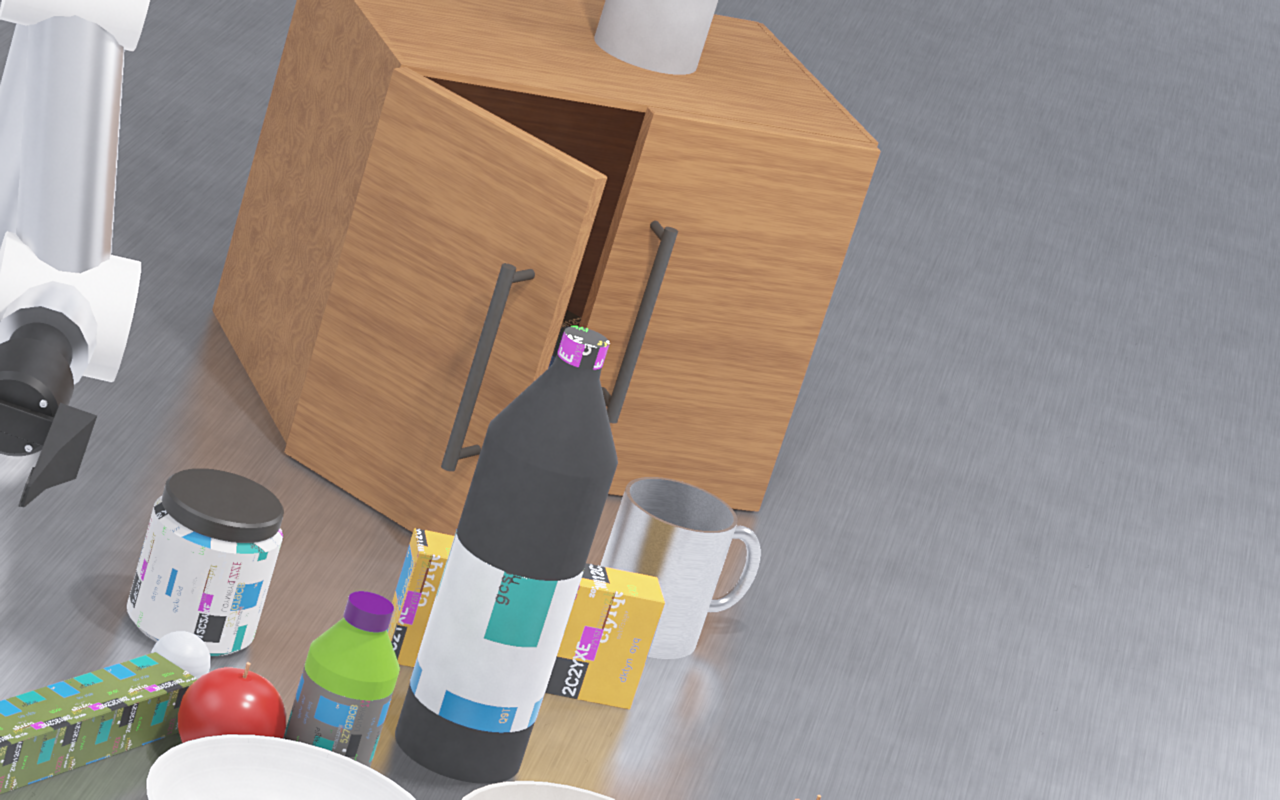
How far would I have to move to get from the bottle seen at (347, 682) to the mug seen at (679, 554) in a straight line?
~0.41 m

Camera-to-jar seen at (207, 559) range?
~2.60 m

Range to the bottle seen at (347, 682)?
~2.46 m

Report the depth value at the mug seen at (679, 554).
~2.81 m

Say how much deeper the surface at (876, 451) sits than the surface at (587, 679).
~0.60 m

